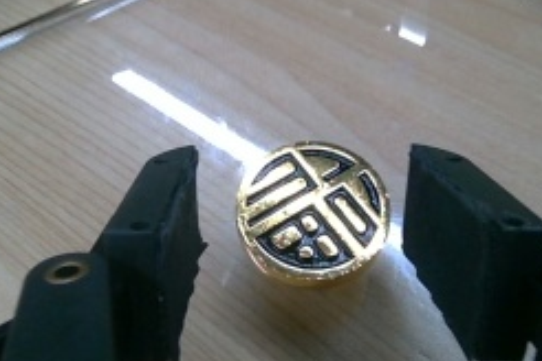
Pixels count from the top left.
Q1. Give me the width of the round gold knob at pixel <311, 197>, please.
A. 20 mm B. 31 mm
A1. B

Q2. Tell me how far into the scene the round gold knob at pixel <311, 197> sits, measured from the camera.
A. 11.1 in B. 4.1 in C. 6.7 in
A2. B

